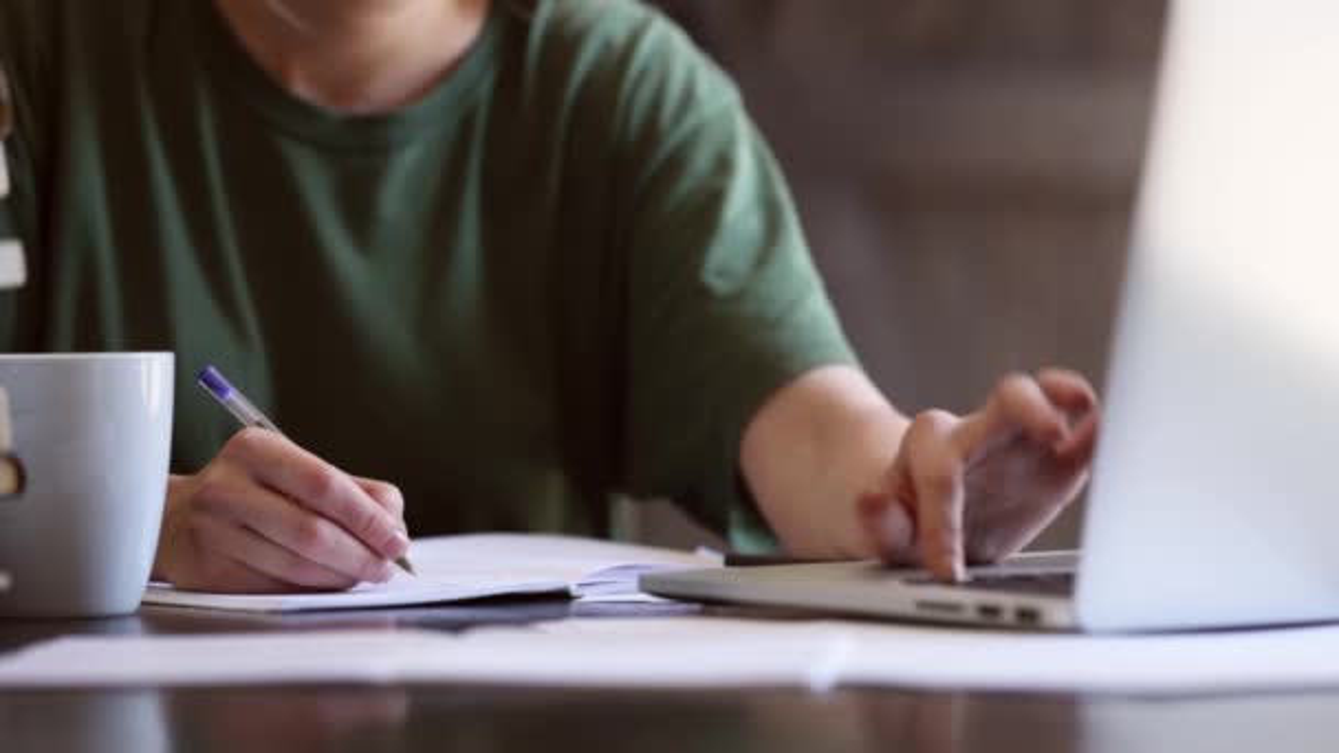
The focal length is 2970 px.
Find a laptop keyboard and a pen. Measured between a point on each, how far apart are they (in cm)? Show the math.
Laptop keyboard: pixel (1016, 582), depth ~ 126.1 cm
Pen: pixel (252, 417), depth ~ 143.8 cm
Offset across the image ~ 35.6 cm
Depth offset = 143.8 - 126.1 = 17.7 cm
Straight-line distance = sqrt(offset across the image**2 + depth offset**2) = sqrt(35.6**2 + 17.7**2) = 39.8 cm
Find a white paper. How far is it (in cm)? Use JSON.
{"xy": [474, 573], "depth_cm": 143.5}
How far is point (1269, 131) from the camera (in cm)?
112.1
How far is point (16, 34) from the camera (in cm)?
195.7
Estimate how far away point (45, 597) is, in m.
1.301
